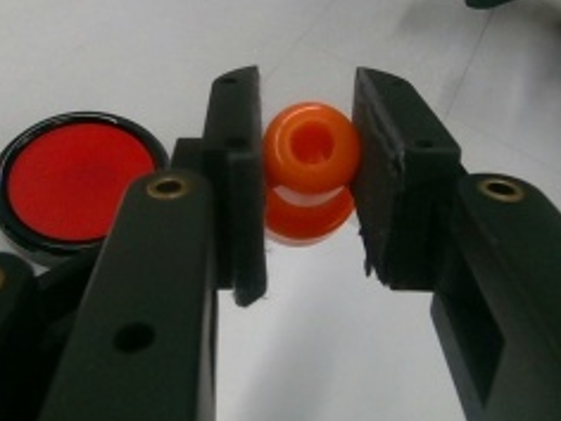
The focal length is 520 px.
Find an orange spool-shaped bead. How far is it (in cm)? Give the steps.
Position in the image: (310, 136)
Edges: (312, 103), (312, 241)
Apparent span = 241 - 103 = 138 px
True span: about 3.0 cm
Distance = focal length * true span / apparent span = 520 * 3.0 / 138 = 11.3 cm
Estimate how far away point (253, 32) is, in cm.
29.1
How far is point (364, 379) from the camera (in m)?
0.185
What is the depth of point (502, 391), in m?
0.063
